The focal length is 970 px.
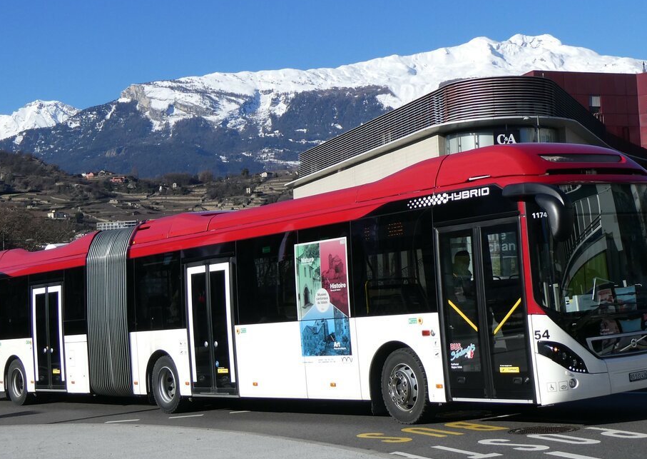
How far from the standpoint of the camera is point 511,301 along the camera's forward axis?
1067 cm

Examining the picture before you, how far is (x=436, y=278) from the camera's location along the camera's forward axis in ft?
38.1

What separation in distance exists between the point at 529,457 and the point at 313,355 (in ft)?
16.3

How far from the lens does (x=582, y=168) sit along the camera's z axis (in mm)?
11092

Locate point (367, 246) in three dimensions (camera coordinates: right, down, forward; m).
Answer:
(0.57, 0.22, 12.74)

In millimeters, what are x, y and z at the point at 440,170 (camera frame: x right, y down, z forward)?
(1427, -722, 11870)

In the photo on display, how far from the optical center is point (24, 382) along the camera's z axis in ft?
69.8

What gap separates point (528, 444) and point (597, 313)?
5.41ft

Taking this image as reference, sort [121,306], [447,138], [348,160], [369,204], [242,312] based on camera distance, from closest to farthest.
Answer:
[369,204] → [242,312] → [121,306] → [447,138] → [348,160]

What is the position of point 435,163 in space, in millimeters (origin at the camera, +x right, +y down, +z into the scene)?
(1389, -823, 12063)

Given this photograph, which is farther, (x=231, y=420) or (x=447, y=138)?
(x=447, y=138)

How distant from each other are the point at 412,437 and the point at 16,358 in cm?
1303

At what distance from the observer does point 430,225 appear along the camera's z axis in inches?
463

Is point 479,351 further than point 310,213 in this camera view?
No

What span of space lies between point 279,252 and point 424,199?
10.3 feet

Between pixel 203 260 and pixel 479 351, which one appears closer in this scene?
pixel 479 351

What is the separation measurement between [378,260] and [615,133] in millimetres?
66485

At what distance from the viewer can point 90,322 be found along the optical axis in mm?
19010

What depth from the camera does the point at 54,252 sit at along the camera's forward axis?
20.4 m

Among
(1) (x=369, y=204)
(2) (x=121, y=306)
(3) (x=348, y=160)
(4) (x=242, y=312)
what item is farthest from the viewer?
(3) (x=348, y=160)

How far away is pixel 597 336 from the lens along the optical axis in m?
10.5

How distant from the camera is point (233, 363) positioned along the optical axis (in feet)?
50.4

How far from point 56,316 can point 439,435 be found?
11.3m
